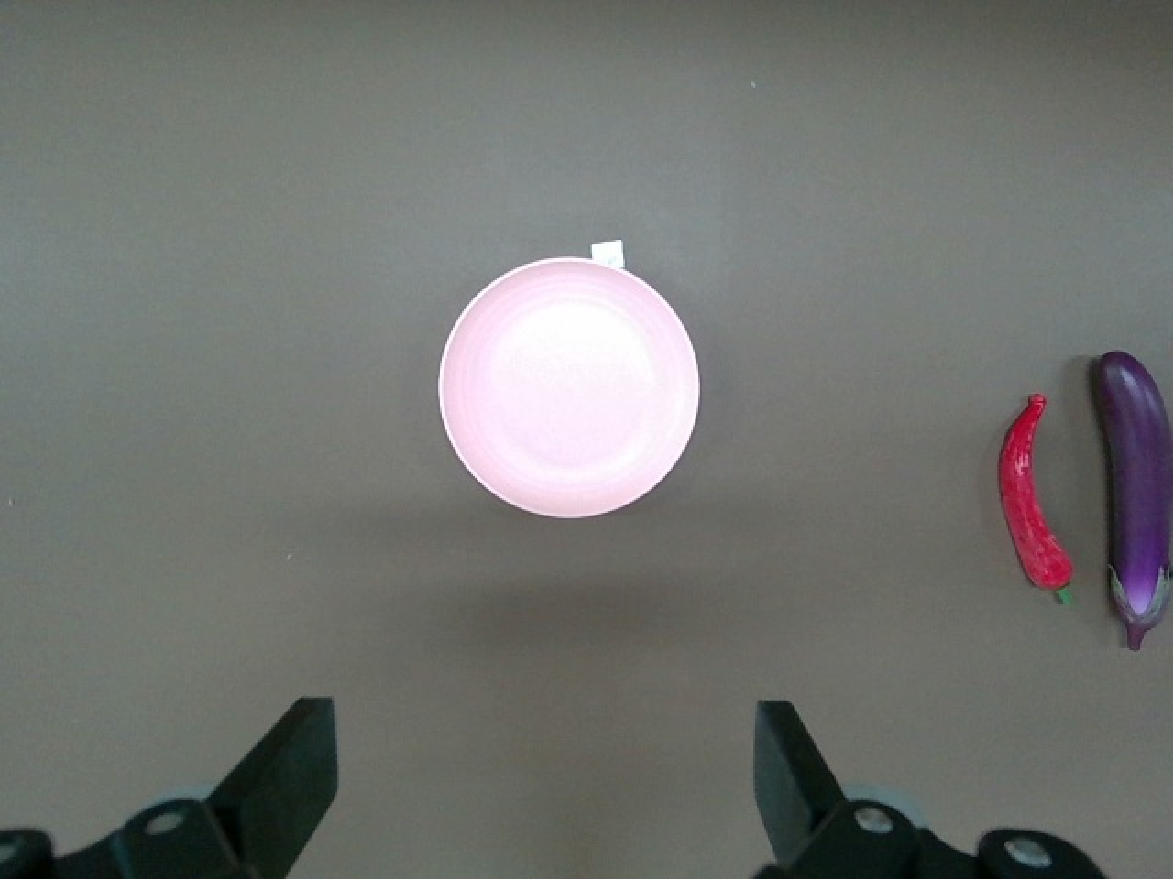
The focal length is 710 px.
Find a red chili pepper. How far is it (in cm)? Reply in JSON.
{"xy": [1045, 559], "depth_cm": 57.7}
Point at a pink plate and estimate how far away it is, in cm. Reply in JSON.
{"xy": [569, 367], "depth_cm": 56.0}
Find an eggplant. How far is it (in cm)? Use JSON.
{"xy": [1133, 412], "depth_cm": 54.9}
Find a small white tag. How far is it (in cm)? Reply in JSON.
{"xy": [605, 251], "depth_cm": 55.4}
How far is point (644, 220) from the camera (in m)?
0.552
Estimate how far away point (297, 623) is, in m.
0.588
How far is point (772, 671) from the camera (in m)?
0.600
